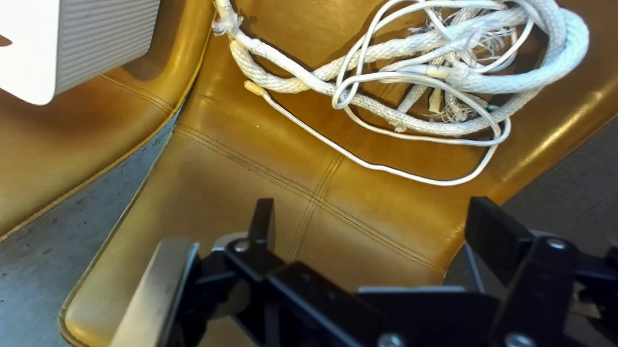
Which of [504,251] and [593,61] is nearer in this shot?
[504,251]

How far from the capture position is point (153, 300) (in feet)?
0.302

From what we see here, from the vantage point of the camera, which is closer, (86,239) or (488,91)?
(488,91)

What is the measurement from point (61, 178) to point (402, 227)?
0.397 meters

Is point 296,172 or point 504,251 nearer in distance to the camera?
point 504,251

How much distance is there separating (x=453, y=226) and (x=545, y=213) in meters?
1.000

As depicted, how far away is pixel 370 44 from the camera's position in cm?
40.5

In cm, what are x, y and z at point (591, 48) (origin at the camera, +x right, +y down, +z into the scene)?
(29.7, -13.3, 37.4)

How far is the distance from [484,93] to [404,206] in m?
0.173

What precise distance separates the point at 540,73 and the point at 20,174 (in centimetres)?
51.5

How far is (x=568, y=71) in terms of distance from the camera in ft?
1.173

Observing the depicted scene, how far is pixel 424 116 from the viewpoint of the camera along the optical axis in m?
0.438

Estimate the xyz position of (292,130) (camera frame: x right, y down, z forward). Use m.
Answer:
(-0.023, -0.058, 0.468)

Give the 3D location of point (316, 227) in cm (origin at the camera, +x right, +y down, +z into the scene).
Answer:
(0.8, 7.0, 46.9)

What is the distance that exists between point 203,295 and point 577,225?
4.913ft

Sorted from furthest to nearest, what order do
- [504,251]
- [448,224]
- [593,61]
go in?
1. [448,224]
2. [593,61]
3. [504,251]

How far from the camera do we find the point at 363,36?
40.0 centimetres

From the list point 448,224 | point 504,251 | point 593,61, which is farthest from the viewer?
point 448,224

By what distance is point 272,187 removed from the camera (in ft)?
1.524

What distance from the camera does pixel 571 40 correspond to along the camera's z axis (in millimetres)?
358

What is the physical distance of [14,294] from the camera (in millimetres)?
455

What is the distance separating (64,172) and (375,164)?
0.354 metres

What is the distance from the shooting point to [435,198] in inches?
18.79
